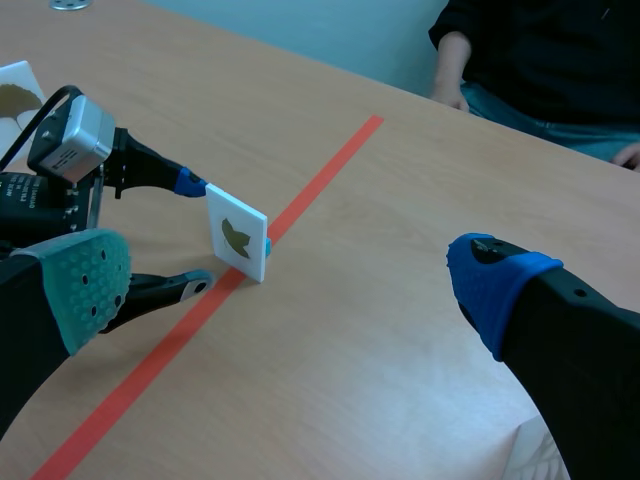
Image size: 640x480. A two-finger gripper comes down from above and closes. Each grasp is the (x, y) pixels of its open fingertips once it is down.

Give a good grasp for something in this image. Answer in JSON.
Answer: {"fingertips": [[202, 207], [274, 243]]}

